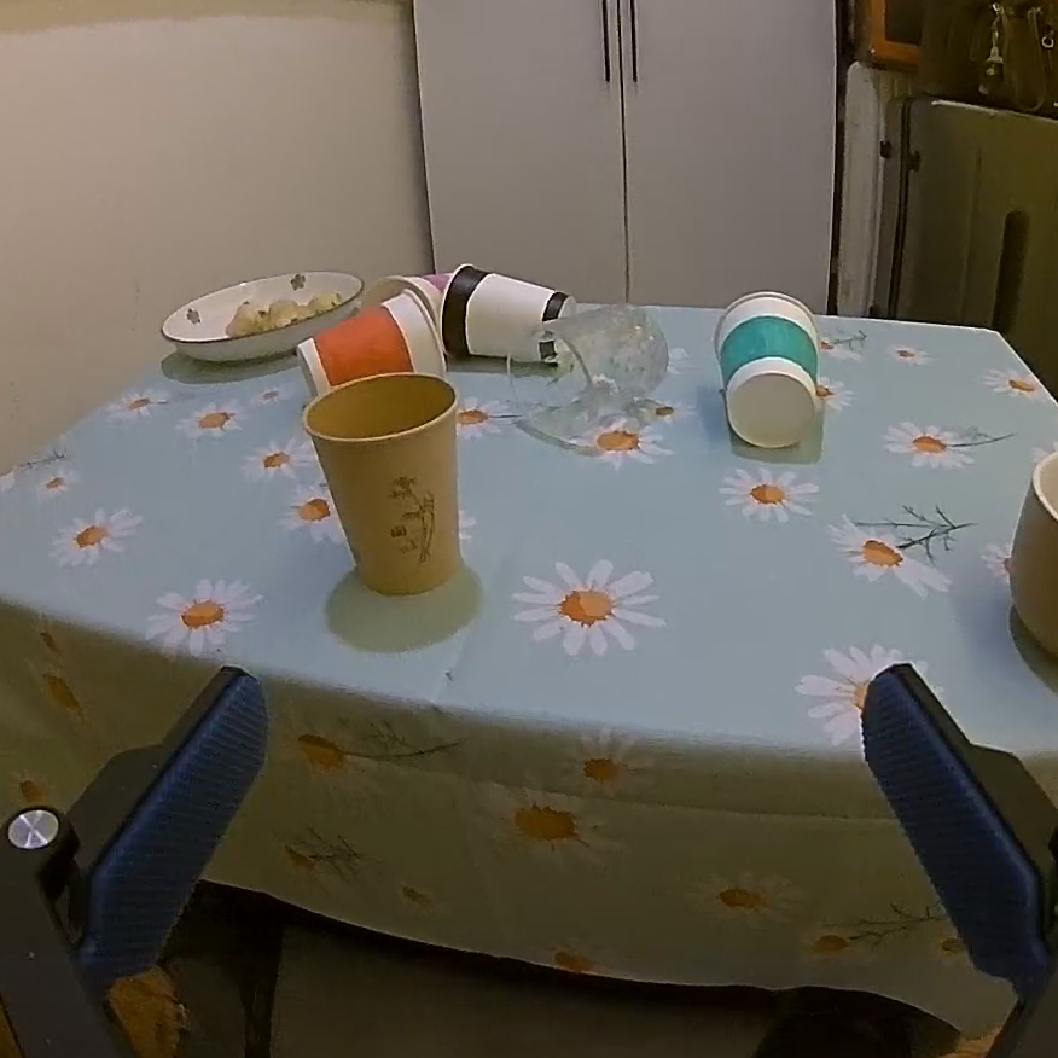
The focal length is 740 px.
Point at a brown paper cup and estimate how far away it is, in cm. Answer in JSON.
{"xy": [418, 528], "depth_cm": 32.7}
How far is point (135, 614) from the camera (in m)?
0.33
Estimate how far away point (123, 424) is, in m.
0.54
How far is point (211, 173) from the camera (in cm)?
105.2
